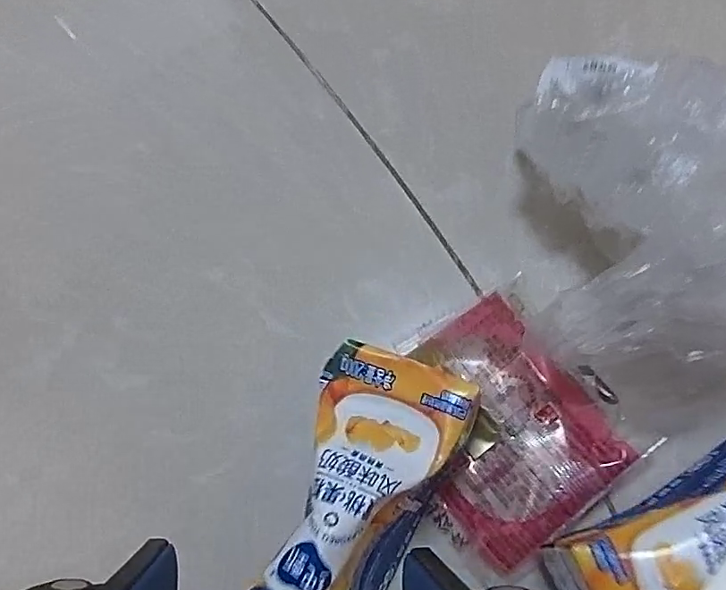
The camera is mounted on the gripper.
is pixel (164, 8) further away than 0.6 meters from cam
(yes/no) No
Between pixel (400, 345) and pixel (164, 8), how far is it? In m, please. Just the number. 0.225
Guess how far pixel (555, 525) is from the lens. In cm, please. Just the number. 19.8
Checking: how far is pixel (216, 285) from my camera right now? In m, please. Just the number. 0.261
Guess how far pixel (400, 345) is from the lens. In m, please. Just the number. 0.241
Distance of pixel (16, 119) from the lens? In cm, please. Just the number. 31.2
